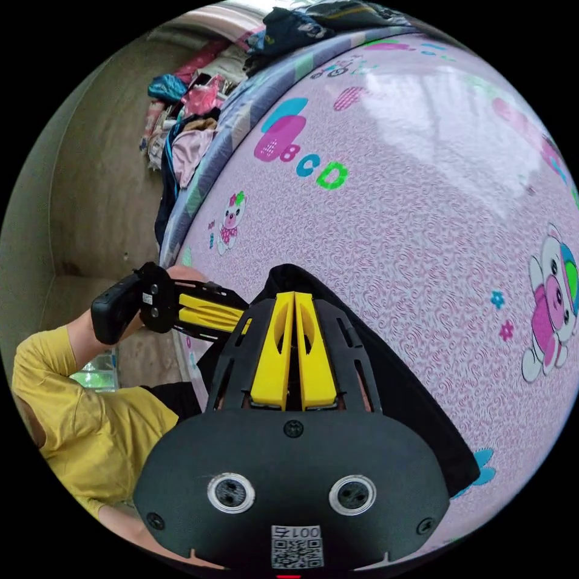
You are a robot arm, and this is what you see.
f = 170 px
Give the depth of pixel column 419, row 369 relative to the camera. I need it in meters.
=> 0.107 meters
Pixel column 394, row 329 vs pixel column 321, row 380, which is nearer the lens?
=> pixel column 321, row 380
Tell me: pixel column 262, row 262 or pixel column 405, row 327, which is nearer the camera?
=> pixel column 405, row 327
Pixel column 332, row 152 — depth, in meters?
=> 0.183 meters
So how far away from us is pixel column 283, row 153 in this picture, in meters?
=> 0.247 meters
Pixel column 321, row 380 is how far from pixel column 394, row 329, in meters?
=> 0.100 meters
